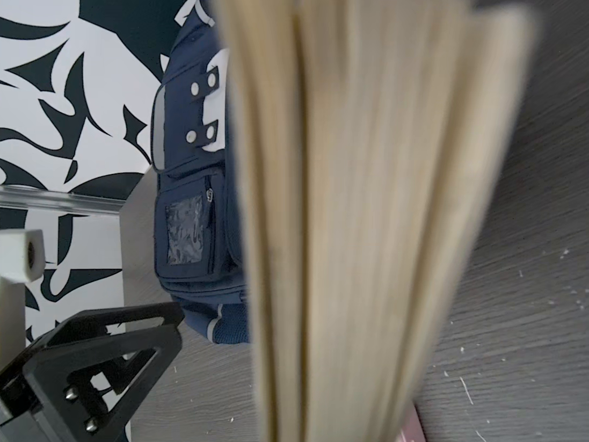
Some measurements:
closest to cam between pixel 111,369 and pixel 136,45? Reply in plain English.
Of pixel 111,369 and pixel 136,45, the camera is closer to pixel 111,369.

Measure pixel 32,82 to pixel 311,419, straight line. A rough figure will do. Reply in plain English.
The distance separating pixel 32,82 and pixel 311,419 is roughly 707 mm.

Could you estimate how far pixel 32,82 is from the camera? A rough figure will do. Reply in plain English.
The distance from the camera to pixel 32,82 is 591 mm.

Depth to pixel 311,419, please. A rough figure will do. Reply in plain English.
Pixel 311,419 sits 68 mm from the camera.

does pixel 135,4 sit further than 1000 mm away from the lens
no

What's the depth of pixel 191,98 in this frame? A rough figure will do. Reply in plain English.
The camera is separated from pixel 191,98 by 458 mm.

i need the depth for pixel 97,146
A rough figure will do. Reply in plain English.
Pixel 97,146 lies at roughly 749 mm from the camera.

